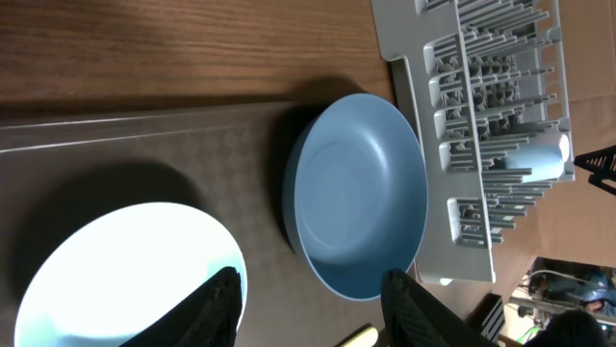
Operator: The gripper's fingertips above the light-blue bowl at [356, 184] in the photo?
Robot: No.
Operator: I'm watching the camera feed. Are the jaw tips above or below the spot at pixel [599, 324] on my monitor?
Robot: Above.
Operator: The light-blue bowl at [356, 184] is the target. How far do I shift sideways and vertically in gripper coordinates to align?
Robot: Right by 5.4 cm, down by 10.1 cm.
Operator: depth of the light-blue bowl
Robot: 36.7 cm.
